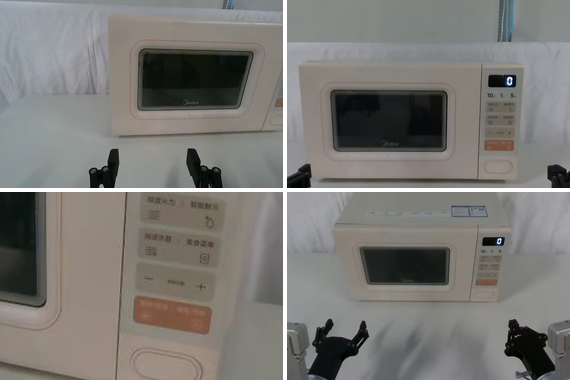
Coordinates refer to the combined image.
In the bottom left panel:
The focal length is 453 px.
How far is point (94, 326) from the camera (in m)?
0.360
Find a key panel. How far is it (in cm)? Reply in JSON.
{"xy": [177, 255], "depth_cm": 32.1}
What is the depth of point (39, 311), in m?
0.369
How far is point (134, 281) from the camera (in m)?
0.337
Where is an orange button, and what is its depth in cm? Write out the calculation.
Position in the image: (172, 316)
Edges: (134, 308), (210, 321)
Apparent span = √((210 - 134)² + (321 - 308)²) = 77 px
Real span ≈ 5.8 cm
Depth = focal length · real span / apparent span = 453 · 5.8 / 77 = 34.1 cm
